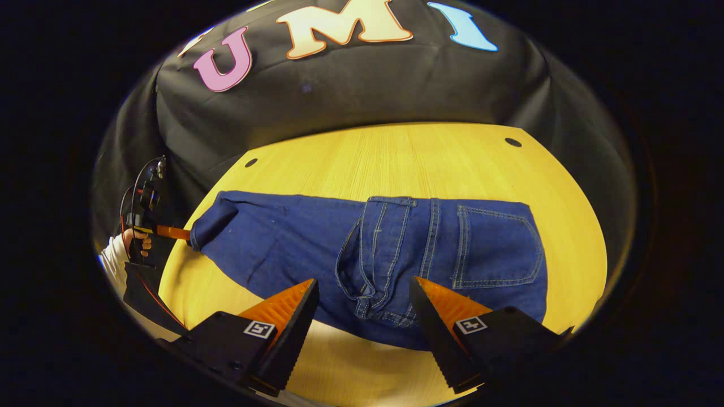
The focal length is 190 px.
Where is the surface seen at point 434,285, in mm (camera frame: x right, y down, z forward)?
(53, 66, 116)

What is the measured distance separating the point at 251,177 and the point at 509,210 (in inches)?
24.68

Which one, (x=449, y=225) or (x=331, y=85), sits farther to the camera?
(x=331, y=85)

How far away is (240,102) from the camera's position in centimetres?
46.1

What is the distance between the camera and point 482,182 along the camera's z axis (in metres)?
0.292

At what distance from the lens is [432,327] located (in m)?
0.075

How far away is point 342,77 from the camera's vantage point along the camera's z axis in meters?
0.426

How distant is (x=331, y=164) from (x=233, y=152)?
0.632 m

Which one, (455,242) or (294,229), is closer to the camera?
(455,242)

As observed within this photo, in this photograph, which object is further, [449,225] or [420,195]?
[420,195]

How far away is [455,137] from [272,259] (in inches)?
21.67

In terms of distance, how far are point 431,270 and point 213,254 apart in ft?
1.191

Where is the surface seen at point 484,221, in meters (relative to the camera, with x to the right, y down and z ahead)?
(0.156, 0.020, 0.197)

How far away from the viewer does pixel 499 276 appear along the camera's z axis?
0.466 feet

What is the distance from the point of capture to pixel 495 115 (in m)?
0.446

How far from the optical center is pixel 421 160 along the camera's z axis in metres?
0.373

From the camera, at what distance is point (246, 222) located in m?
0.305

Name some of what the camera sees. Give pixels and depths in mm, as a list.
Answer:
- wooden table (396,152): 411 mm
